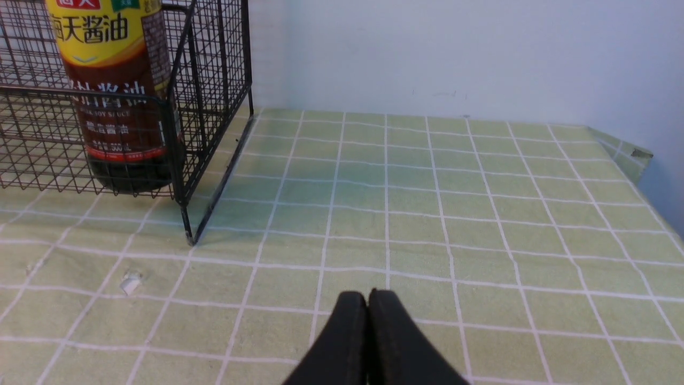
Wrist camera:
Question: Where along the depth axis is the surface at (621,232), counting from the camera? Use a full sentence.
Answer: The camera sees the surface at (621,232) at a depth of 413 millimeters.

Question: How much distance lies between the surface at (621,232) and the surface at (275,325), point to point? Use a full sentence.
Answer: The actual distance between the surface at (621,232) and the surface at (275,325) is close to 301 millimeters.

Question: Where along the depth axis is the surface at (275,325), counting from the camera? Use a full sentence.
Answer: The surface at (275,325) appears at a camera distance of 312 millimeters.

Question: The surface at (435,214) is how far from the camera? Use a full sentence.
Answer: In this image, the depth of the surface at (435,214) is roughly 420 millimeters.

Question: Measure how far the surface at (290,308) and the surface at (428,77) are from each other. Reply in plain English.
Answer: Straight-line distance, the surface at (290,308) to the surface at (428,77): 341 millimeters.

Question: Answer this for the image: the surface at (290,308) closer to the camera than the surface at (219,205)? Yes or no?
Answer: Yes

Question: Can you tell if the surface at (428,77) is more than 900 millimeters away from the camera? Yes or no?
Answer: No

